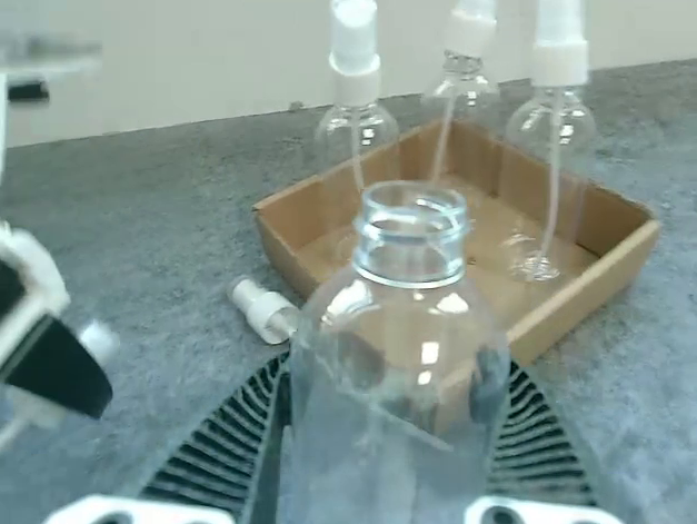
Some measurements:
Judging from the image, how far is the surface at (203, 314) from the surface at (491, 490), in centimetres? No need to be exact. Number only.
Answer:
22
How much distance separates the camera from the surface at (117, 13), in centimetres? No need to be exact. Number only.
Answer:
38
Check: the surface at (670, 315) nearer than 10cm to camera? Reply YES or NO.
Answer:
NO.
i need the depth for the surface at (203, 314)
Measure in centimetres. No need to be exact. Number only.
Answer:
28
what is distance of the surface at (569, 77) to the camera
Measure in centimetres. No need to be exact. Number only.
Answer:
21
Is the surface at (491, 490) more distant from the camera than 4cm? Reply YES or NO.
Answer:
YES.
Camera-to-surface at (319, 204) range, in centimetres? No need to be exact. Number only.
Answer:
30
I'm wondering how far the surface at (319, 204) is from the surface at (670, 315). Measure in centimetres. No need to be exact. Number only.
Answer:
20
